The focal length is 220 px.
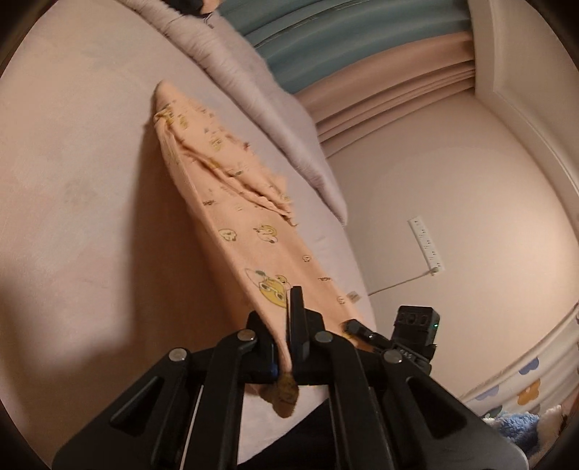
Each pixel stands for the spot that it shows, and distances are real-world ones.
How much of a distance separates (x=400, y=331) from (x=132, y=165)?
413mm

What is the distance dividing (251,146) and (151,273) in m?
0.412

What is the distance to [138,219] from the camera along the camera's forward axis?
0.547 ft

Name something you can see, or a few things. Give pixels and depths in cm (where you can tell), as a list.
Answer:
- wall socket strip [427,246]: 118.9 cm
- rolled grey blanket [261,90]
- pale pink bed [72,181]
- small peach garment [232,203]

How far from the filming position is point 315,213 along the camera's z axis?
77.4 cm

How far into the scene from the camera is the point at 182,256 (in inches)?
7.96

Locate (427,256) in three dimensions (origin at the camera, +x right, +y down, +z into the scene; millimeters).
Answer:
(844, 100, 1181)

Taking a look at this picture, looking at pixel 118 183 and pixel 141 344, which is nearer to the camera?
pixel 141 344

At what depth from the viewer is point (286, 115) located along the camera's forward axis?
82.0 cm

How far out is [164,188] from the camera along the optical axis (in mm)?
209

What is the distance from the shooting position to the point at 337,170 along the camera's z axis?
1.607 meters

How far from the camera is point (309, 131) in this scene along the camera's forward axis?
1.140 metres

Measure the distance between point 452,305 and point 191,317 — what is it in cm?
138.8

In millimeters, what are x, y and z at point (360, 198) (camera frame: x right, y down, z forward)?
(498, -283, 1471)

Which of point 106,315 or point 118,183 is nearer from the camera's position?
point 106,315

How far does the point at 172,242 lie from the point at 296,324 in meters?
0.158

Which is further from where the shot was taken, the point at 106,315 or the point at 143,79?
the point at 143,79

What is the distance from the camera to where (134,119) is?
0.188 meters
